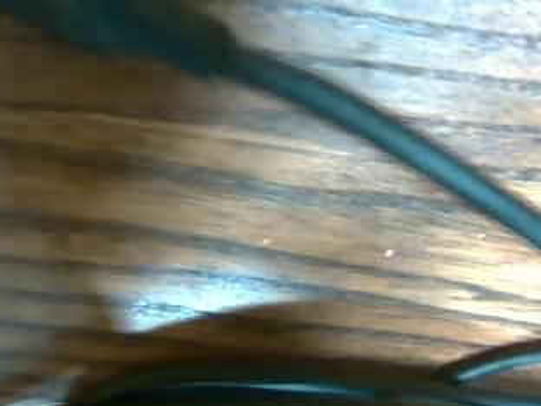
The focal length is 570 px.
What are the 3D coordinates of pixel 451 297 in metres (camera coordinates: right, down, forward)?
(0.029, 0.015, 0.091)

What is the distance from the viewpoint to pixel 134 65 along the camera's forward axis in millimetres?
68

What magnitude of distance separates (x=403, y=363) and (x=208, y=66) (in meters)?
0.060

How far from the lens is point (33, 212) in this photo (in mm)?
74

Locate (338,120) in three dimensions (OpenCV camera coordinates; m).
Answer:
(0.009, -0.011, 0.075)

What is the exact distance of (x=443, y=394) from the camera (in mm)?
98

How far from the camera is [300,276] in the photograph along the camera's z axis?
0.277ft

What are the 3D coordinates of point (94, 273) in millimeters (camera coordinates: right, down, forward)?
(-25, 10, 79)

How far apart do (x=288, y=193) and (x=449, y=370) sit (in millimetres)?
47

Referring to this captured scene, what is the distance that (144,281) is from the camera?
0.265 feet

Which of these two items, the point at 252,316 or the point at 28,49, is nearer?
the point at 28,49

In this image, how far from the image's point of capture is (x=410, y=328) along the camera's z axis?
9.2 centimetres

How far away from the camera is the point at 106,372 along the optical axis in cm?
8.7

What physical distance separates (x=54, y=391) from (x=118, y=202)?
0.035m

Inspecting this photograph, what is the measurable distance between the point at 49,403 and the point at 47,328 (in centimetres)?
1.5

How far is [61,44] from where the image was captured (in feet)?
0.215

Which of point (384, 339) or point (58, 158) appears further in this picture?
point (384, 339)

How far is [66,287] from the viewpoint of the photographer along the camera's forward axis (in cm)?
7.9

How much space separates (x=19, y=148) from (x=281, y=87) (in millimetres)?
33

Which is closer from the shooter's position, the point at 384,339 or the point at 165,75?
the point at 165,75
